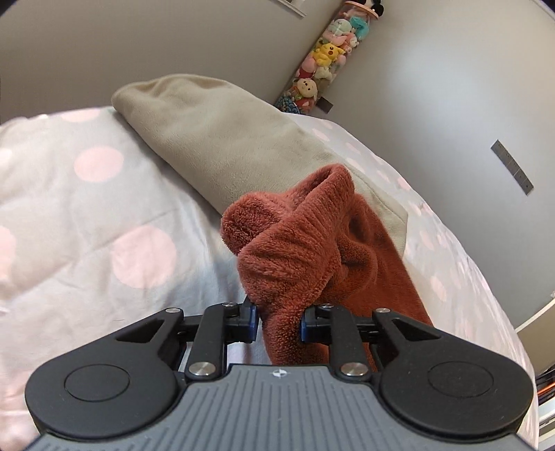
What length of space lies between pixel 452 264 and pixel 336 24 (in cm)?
166.7

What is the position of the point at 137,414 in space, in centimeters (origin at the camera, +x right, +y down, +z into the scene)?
(-3.1, 4.0, 4.1)

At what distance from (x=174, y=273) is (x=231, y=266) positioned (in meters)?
0.07

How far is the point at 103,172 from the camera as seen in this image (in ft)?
0.86

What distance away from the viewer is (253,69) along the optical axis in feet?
4.67

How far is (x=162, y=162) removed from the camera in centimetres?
33.1

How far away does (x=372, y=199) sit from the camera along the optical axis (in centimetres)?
41.8

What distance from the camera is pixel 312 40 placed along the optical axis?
1476 millimetres

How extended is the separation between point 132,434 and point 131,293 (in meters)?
0.20

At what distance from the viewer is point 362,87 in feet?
5.25

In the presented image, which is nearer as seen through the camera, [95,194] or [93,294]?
[93,294]

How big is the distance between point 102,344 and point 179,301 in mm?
170

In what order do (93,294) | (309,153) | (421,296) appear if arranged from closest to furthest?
(93,294), (309,153), (421,296)

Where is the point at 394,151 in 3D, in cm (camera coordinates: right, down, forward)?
(81.3, -57.3, 163.0)

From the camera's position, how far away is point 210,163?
30.0cm

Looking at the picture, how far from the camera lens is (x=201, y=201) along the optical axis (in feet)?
1.05

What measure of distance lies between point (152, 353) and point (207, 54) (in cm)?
148.3

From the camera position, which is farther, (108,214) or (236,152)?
(236,152)

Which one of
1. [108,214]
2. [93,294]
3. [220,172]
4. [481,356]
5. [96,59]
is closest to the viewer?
[481,356]

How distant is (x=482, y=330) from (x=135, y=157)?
926 millimetres

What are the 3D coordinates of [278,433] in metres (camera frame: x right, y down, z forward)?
(0.000, 0.041, 0.041)

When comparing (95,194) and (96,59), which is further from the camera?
(96,59)

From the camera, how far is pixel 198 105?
0.37 m
